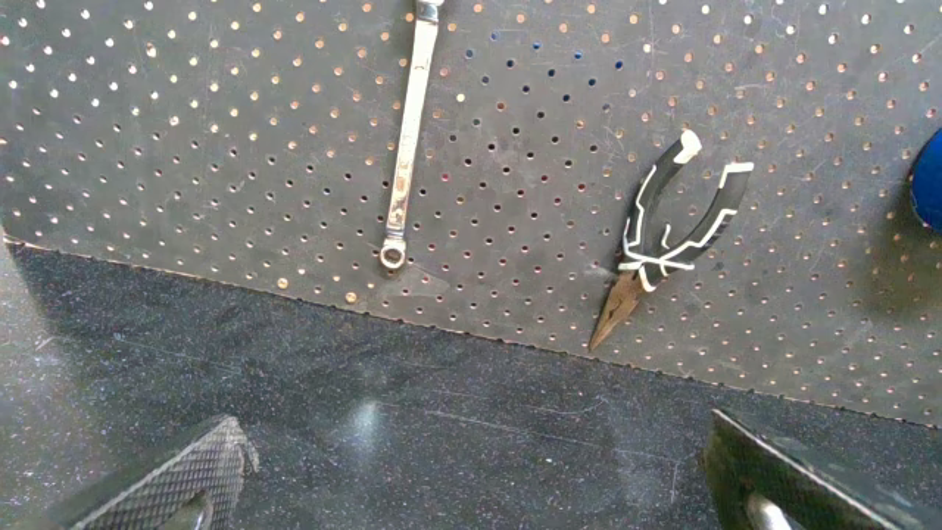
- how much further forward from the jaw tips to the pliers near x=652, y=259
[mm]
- About 217 mm.
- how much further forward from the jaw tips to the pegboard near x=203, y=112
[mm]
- About 244 mm.
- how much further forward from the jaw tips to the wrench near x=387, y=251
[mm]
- About 241 mm.
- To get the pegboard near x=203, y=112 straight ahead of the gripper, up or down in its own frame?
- Go up.
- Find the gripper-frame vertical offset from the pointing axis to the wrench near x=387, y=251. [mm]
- It's 71 mm down.
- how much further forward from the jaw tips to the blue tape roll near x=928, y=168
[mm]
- About 243 mm.
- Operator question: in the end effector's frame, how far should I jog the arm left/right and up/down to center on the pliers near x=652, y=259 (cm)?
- It's 11.1 cm right and 6.1 cm down in the gripper's frame.
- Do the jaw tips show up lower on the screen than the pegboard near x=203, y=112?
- Yes.
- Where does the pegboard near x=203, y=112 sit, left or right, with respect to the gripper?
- Left.
